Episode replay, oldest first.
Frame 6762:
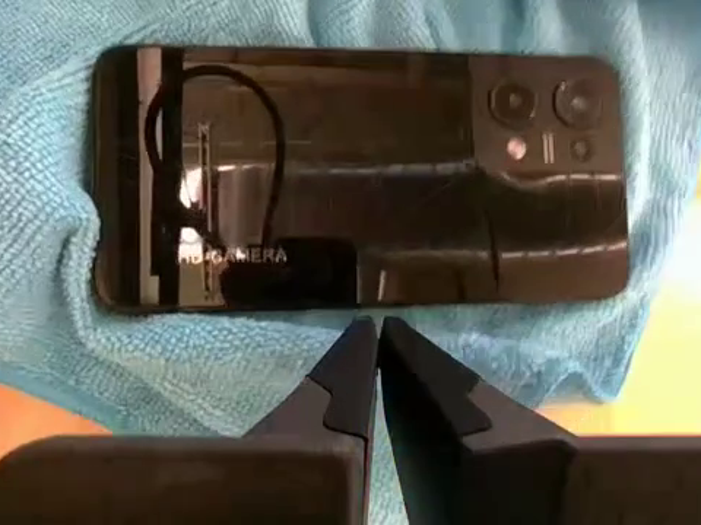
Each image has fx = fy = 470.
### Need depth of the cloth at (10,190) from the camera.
4.6 in.

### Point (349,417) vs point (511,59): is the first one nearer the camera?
yep

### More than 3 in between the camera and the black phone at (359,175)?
yep

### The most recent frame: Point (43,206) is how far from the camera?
Its depth is about 4.6 in.

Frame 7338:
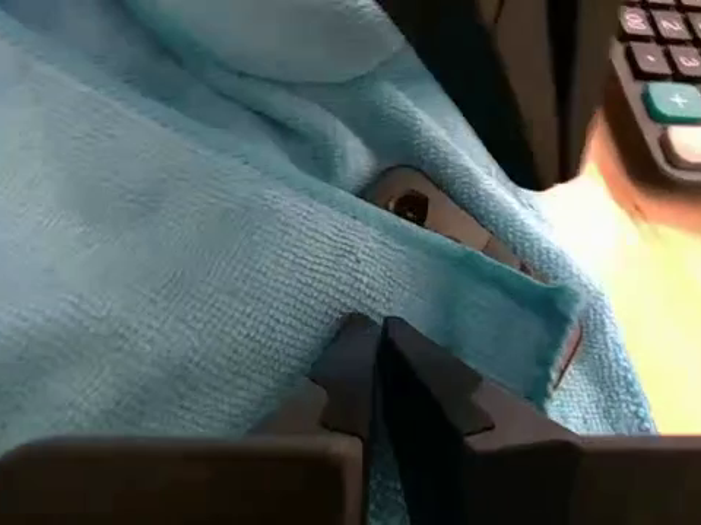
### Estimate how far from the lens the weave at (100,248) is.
Maybe 4.5 in.

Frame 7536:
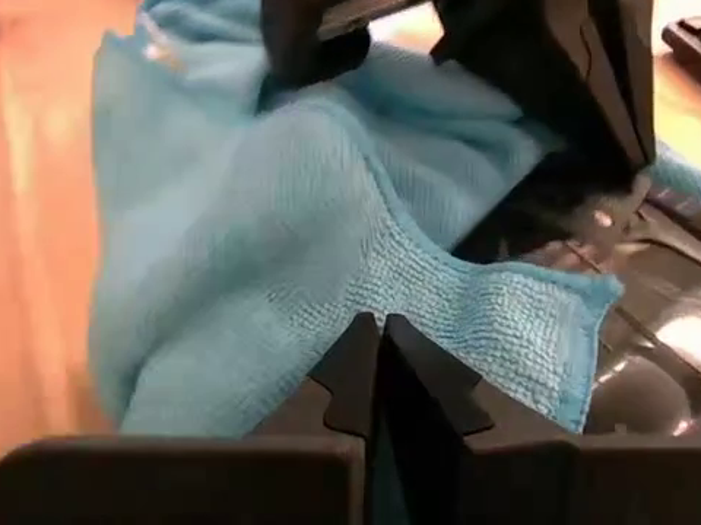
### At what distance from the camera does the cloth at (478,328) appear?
The camera is 4.3 in from the cloth at (478,328).

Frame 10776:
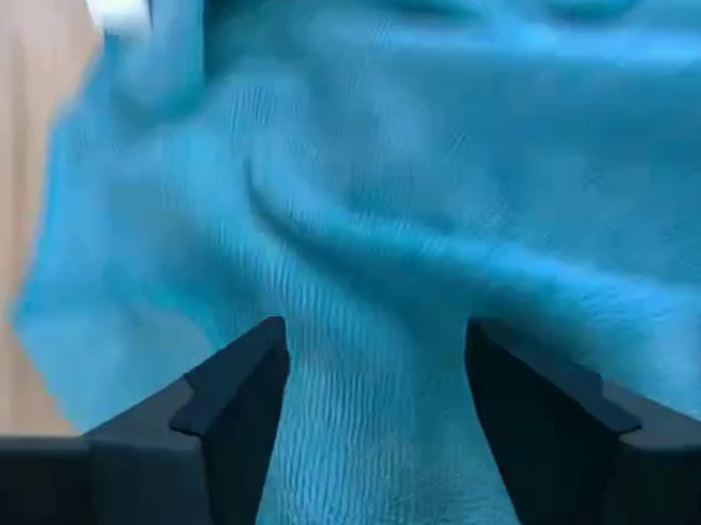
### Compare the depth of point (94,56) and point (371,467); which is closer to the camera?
It looks like point (371,467) is nearer.

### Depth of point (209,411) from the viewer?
Roughly 2.5 in.

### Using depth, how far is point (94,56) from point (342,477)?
Best guess: 8.5 in.

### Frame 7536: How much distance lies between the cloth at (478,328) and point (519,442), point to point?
Roughly 2.1 in in a straight line.

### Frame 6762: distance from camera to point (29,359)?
I'd estimate 4.7 in.

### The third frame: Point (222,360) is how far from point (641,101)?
That's roughly 6.1 in.

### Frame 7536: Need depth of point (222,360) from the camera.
Estimated at 4.0 in.

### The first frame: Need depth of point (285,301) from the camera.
Its depth is about 4.8 in.

